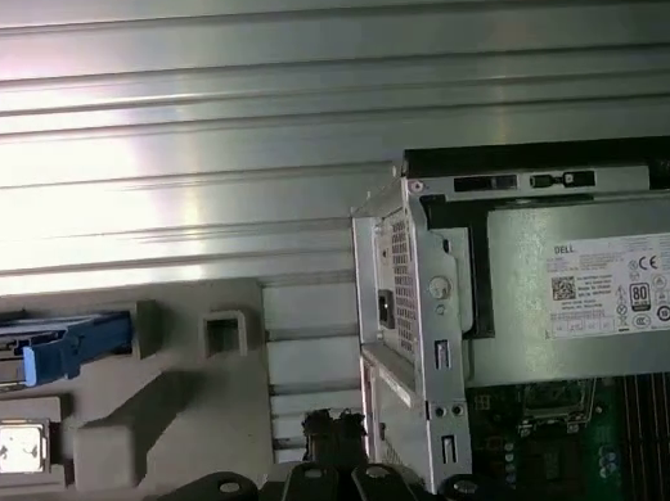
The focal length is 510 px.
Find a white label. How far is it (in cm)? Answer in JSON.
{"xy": [621, 287], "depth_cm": 21.8}
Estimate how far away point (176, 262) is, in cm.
37.0
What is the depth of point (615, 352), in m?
0.22
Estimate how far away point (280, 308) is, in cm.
37.0
